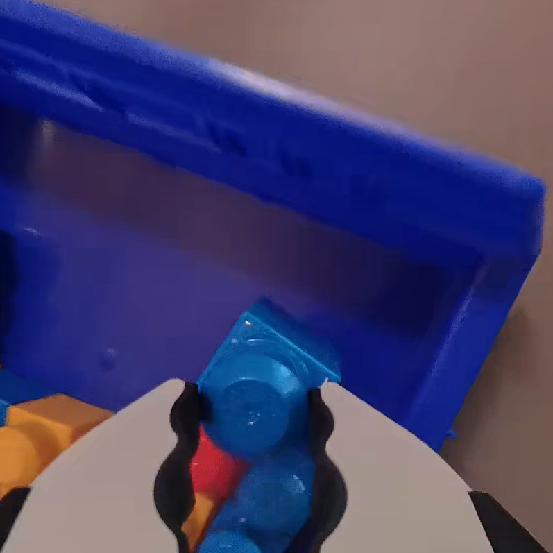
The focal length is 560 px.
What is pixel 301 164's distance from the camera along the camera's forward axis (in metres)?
0.186

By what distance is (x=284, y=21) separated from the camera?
0.854 ft

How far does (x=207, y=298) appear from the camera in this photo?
0.258 m

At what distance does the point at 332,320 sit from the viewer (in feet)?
0.803

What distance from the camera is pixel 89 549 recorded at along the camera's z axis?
72 millimetres

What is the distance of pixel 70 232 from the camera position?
10.82 inches

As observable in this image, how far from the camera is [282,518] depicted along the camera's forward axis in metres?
0.187
